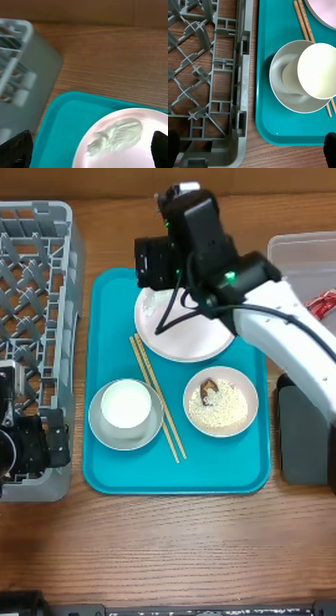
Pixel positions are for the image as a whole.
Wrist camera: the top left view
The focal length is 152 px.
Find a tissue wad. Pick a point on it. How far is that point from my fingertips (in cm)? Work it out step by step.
Where the fingertips would meet: pixel (91, 139), depth: about 9.5 cm
Tissue wad: pixel (116, 136), depth: about 21.4 cm
Ahead = object depth - fingertip depth = 21.4 - 9.5 = 11.9 cm
Right of the fingertips: about 3.5 cm
Down from the fingertips: about 4.0 cm
Distance = sqrt(ahead^2 + right^2 + down^2) = sqrt(11.9^2 + 3.5^2 + 4.0^2) = 13.0 cm
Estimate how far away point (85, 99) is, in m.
0.271
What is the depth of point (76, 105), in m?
0.276
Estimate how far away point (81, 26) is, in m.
0.350
